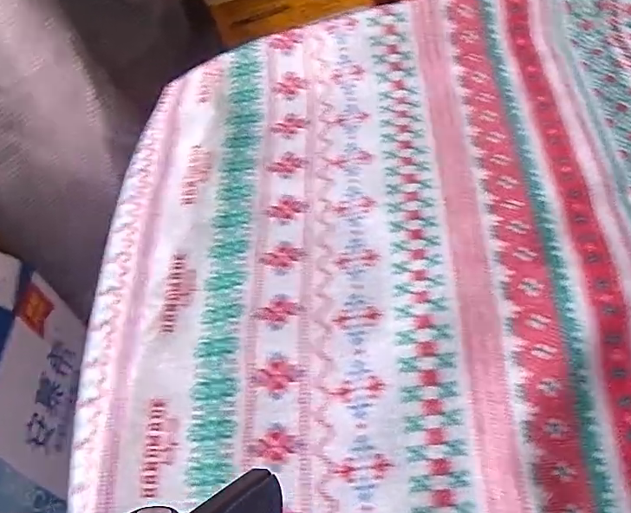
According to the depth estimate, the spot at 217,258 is 29.1 centimetres from the camera.
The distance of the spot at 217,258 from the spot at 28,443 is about 27.2 centimetres.
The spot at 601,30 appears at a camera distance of 31.9 centimetres.
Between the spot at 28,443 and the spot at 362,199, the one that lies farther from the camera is the spot at 28,443.
